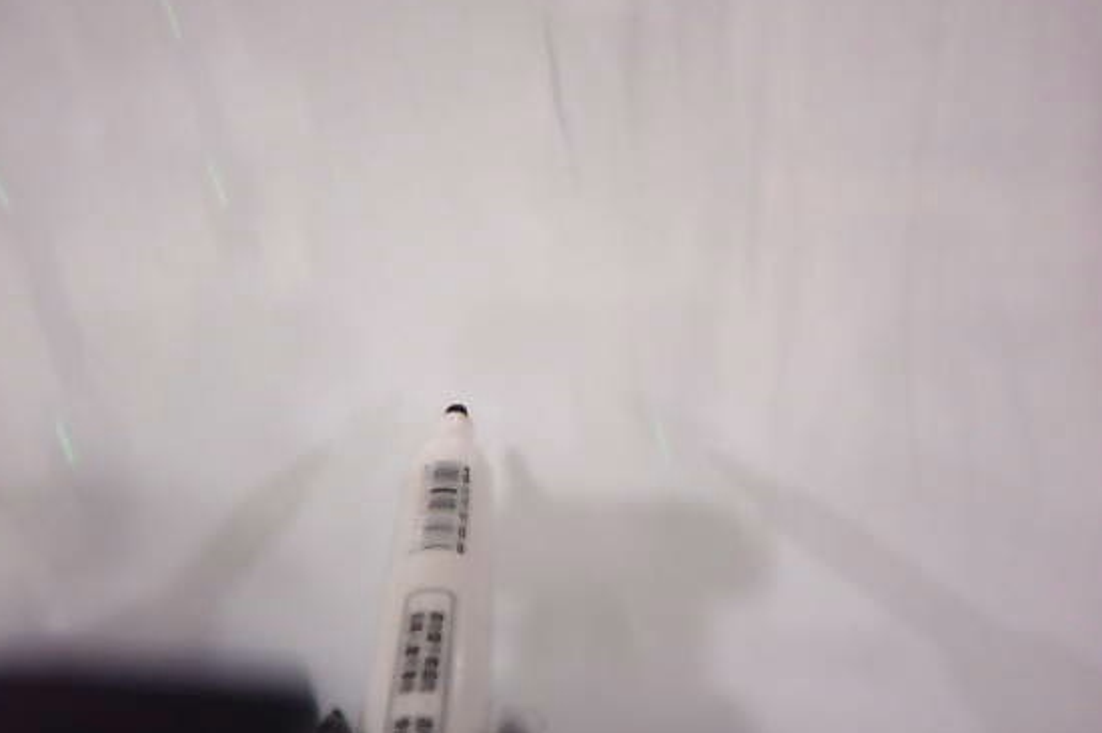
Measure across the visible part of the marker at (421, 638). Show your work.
Physical size: about 1.3 cm
Endpoints: (381, 635), (487, 645)
Size in pixels = sqrt((487 - 381)^2 + (645 - 635)^2) = 106 px
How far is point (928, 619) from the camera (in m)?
0.265
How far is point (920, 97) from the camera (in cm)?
21.4
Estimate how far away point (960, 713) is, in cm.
27.6
